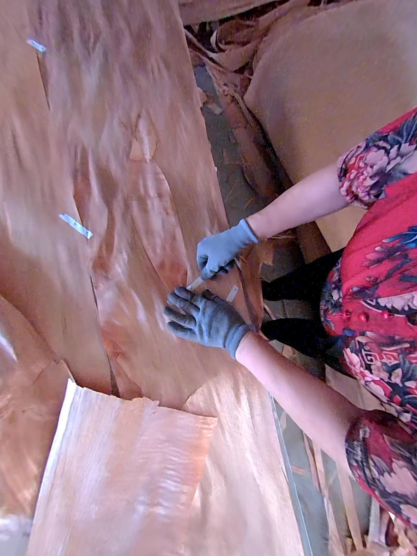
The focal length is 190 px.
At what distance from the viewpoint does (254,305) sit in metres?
1.145

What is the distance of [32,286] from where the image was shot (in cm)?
34.7

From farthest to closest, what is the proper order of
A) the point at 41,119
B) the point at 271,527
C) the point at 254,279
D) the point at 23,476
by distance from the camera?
the point at 254,279, the point at 41,119, the point at 271,527, the point at 23,476

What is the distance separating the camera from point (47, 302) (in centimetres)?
34.6

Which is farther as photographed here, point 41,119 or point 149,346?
point 41,119

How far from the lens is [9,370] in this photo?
303mm

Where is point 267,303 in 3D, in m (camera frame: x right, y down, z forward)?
(0.361, 0.160, 1.141)

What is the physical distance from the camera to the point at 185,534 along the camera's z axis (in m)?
0.308

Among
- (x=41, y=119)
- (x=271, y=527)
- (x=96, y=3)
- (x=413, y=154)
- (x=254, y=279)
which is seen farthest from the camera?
(x=254, y=279)

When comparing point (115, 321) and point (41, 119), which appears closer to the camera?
point (115, 321)

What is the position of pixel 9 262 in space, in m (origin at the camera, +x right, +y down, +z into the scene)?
(-0.376, -0.030, 0.352)

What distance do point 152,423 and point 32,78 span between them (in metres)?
0.787

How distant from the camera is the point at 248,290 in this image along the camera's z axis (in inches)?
45.31

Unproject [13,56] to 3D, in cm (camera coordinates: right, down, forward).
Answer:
(-47.6, -53.9, 45.3)

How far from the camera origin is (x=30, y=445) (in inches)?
11.49

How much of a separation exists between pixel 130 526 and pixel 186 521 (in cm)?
9.0

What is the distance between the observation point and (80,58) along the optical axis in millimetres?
441

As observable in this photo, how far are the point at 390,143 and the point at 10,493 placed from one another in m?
0.690

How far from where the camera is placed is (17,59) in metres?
0.447

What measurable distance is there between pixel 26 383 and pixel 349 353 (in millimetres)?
500

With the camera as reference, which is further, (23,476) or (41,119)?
(41,119)

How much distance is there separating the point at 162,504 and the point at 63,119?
2.554ft

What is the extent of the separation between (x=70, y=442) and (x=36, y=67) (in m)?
0.786
